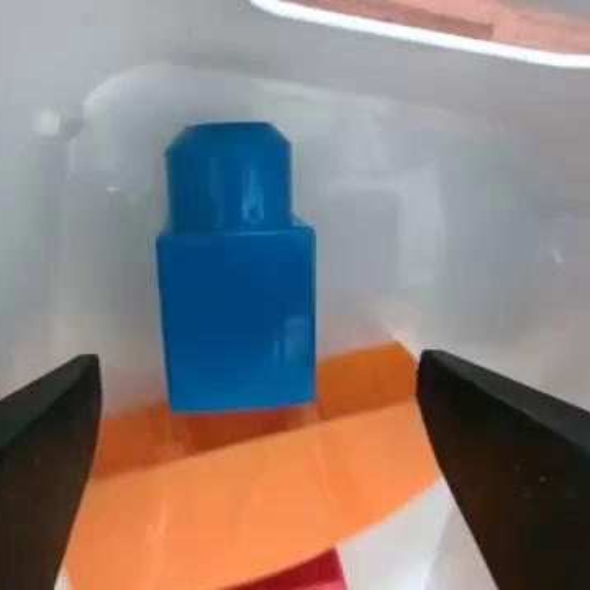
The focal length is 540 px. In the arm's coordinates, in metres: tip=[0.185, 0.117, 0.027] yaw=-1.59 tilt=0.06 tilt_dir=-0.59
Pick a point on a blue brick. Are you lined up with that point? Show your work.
Blue brick: pixel (238, 312)
Spot straight below the gripper: (274, 381)
Offset right in the image ≈ -0.007 m
Offset up in the image ≈ 0.014 m
Image right, in the arm's axes = (cos(yaw), sin(yaw)) = (cos(-1.59), sin(-1.59)) = (-0.019, -1.000)
Image up, in the arm's axes = (-sin(yaw), cos(yaw)) = (1.000, -0.019)
Move = offset right · image right + offset up · image up = -0.007 · (-0.019, -1.000) + 0.014 · (1.000, -0.019) = (0.014, 0.007) m
Target = tip + move = (0.185, 0.117) + (0.014, 0.007) = (0.199, 0.124) m
Length of the move = √(0.014² + 0.007²) = 0.016 m
Lined up (within 0.02 m)? 0.016 < 0.02, so yes
